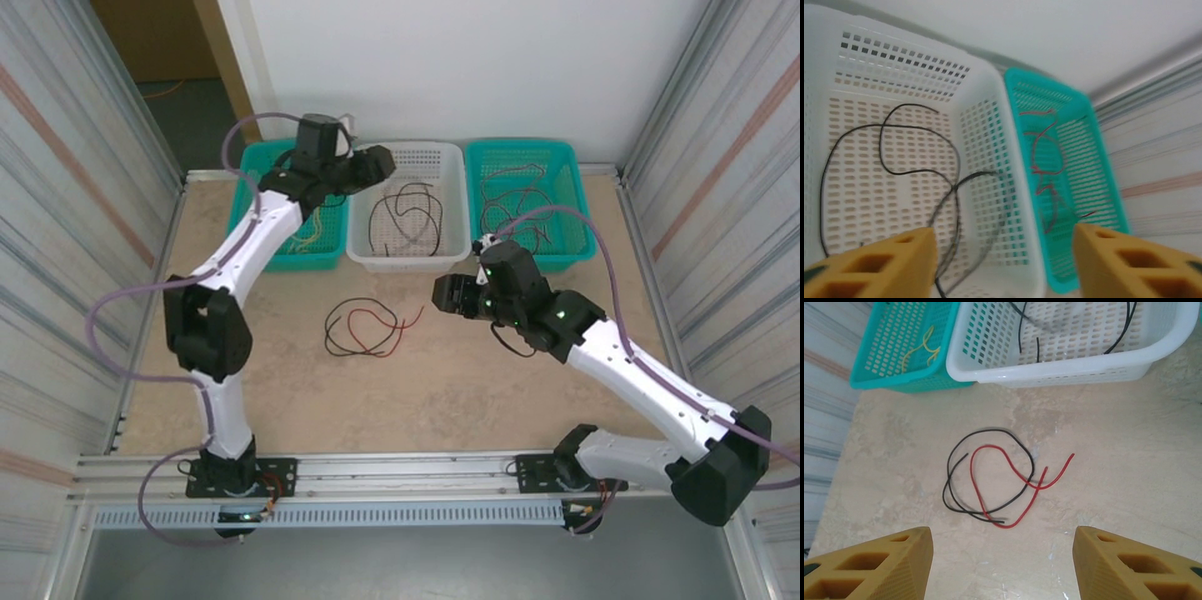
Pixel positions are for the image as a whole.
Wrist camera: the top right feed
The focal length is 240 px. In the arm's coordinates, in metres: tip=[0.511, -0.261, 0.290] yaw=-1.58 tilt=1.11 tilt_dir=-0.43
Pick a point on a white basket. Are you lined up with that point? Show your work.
White basket: pixel (984, 93)
Spot straight below the gripper: (855, 261)
Error right in the picture ≈ 0.104 m
Error up in the picture ≈ 0.245 m
Picture right, in the arm's axes = (cos(yaw), sin(yaw)) = (cos(-1.58), sin(-1.58)) = (-0.009, -1.000)
Picture up, in the arm's axes = (-sin(yaw), cos(yaw)) = (1.000, -0.009)
Move = error right × picture right + error up × picture up = 0.104 × (-0.009, -1.000) + 0.245 × (1.000, -0.009) = (0.244, -0.106) m
New position = tip + move = (0.511, -0.261) + (0.244, -0.106) = (0.755, -0.367) m
Length of the move = √(0.244² + (-0.106)²) = 0.266 m
Lined up (within 0.02 m)? 0.266 ≥ 0.02, so no
